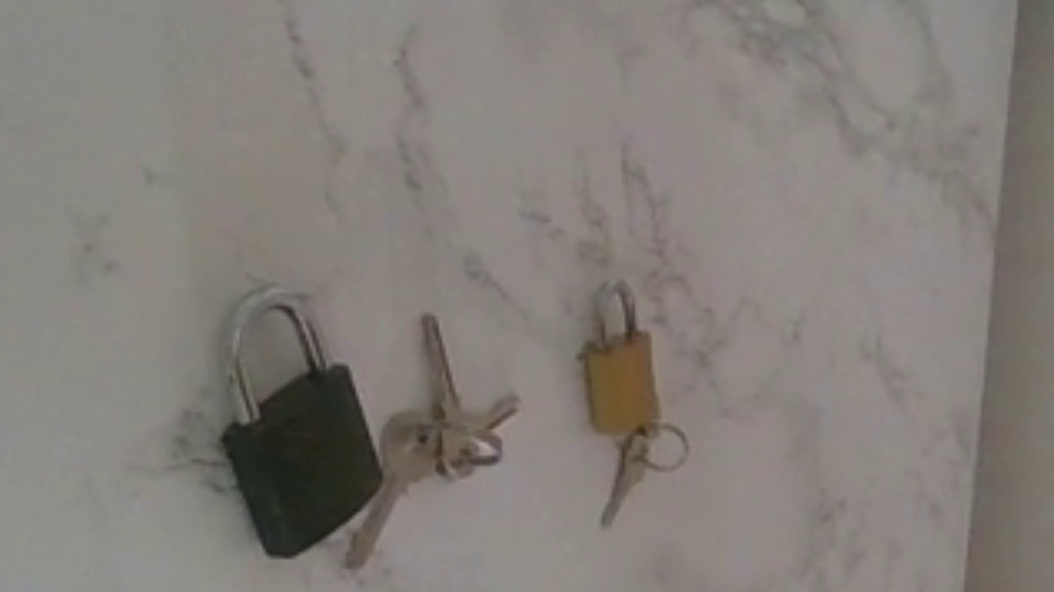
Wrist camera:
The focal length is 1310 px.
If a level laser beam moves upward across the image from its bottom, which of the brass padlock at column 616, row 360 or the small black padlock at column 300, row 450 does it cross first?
the small black padlock
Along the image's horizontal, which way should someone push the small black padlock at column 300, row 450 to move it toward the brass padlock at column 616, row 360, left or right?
right
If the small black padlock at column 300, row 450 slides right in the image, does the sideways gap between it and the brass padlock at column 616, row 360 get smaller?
yes
